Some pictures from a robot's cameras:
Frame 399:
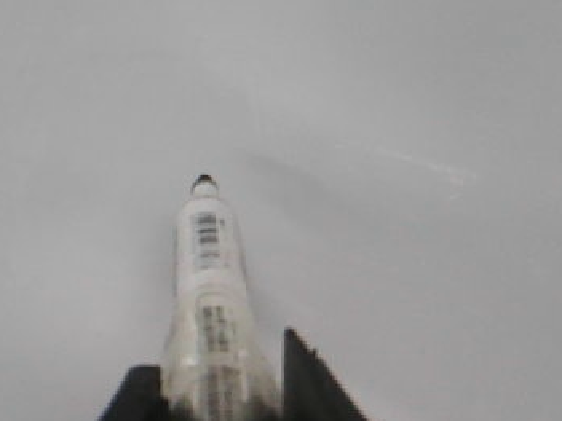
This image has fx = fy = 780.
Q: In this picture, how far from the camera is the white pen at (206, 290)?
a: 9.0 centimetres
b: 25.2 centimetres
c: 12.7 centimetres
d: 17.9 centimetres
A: b
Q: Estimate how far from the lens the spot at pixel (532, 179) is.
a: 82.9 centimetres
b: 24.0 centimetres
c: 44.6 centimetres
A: b
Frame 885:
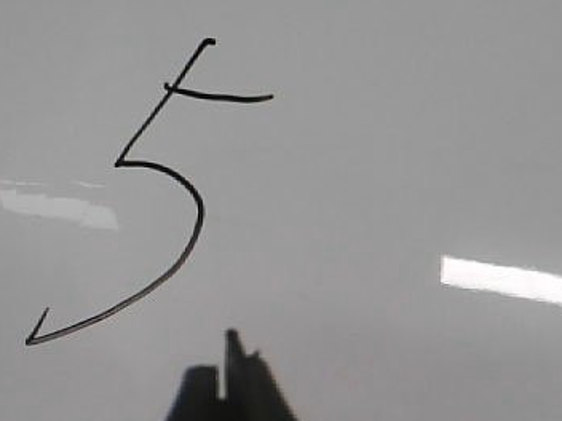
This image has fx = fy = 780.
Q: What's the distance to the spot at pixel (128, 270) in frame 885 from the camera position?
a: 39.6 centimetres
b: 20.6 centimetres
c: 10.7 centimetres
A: a
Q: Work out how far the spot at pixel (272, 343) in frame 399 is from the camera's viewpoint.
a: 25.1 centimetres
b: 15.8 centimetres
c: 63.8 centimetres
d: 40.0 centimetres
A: a
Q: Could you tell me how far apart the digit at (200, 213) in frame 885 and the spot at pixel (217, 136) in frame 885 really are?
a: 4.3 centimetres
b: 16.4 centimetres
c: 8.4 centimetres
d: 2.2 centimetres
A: a
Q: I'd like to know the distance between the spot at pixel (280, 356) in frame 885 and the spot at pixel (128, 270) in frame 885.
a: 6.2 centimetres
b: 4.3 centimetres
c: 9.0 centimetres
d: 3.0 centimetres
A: c
